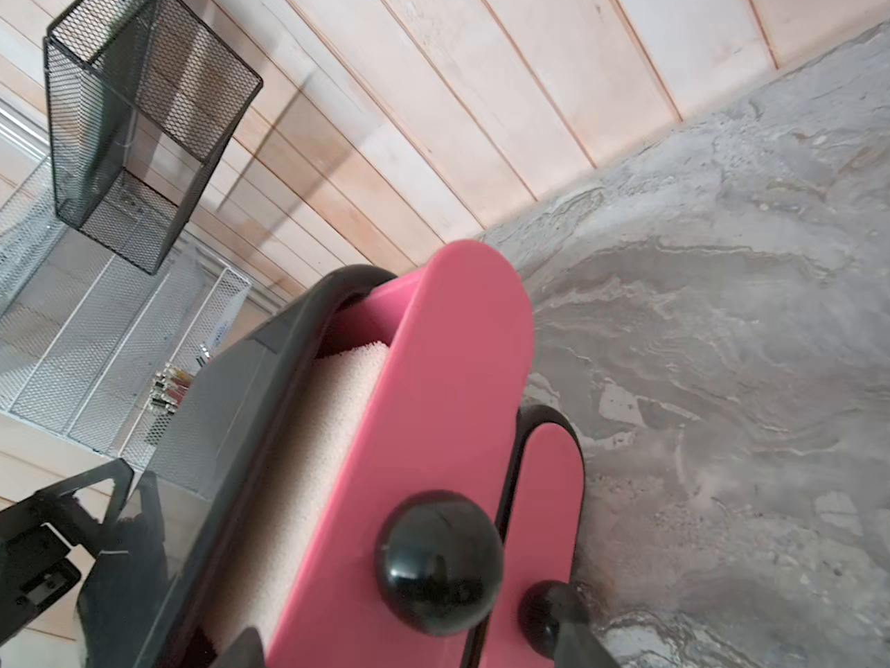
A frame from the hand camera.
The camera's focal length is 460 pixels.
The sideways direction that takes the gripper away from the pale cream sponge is right.
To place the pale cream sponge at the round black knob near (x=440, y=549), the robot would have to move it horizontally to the right in the image.
